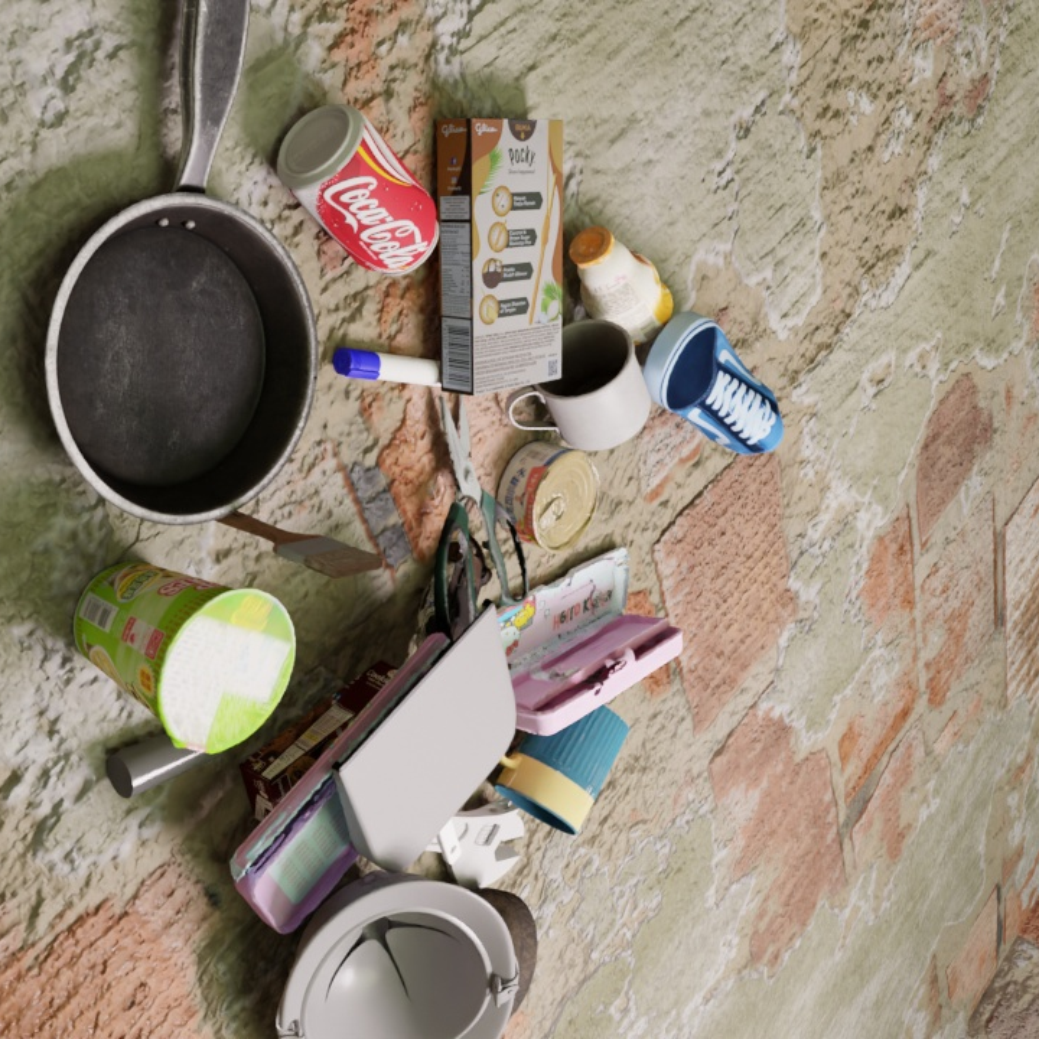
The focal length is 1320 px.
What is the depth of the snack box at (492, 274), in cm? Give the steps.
Endpoints: (499, 118), (502, 391)
Physical size ≈ 19.5 cm
Size in pixels = √((502 − 499)² + (391 − 118)²) = 273 px
Depth = focal length × physical size ÷ size in pixels = 1320 × 19.5 ÷ 273 = 94.3 cm
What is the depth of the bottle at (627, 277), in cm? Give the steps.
Endpoints: (568, 245), (668, 320)
Physical size ≈ 9.9 cm
Size in pixels = √((668 − 568)² + (320 − 245)²) = 125 px
Depth = focal length × physical size ÷ size in pixels = 1320 × 9.9 ÷ 125 = 104.5 cm
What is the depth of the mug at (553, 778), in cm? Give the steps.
Endpoints: (603, 705), (541, 821)
Physical size ≈ 11.5 cm
Size in pixels = √((603 − 541)² + (821 − 705)²) = 132 px
Depth = focal length × physical size ÷ size in pixels = 1320 × 11.5 ÷ 132 = 115.0 cm
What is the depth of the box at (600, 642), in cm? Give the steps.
Endpoints: (517, 729), (681, 631)
Physical size ≈ 16.5 cm
Size in pixels = √((681 − 517)² + (729 − 631)²) = 191 px
Depth = focal length × physical size ÷ size in pixels = 1320 × 16.5 ÷ 191 = 114.0 cm
